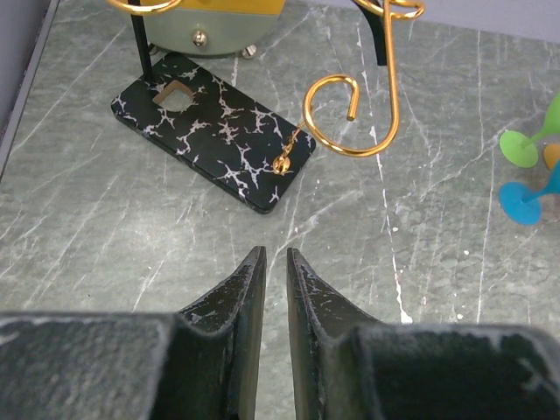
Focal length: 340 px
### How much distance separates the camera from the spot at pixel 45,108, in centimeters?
45.9 centimeters

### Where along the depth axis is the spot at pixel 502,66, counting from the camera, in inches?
26.4 inches

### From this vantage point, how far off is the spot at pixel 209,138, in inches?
18.3 inches

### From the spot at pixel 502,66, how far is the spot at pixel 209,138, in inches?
23.8 inches

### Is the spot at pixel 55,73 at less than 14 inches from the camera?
no

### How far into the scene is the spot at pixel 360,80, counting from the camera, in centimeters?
58.5 centimeters

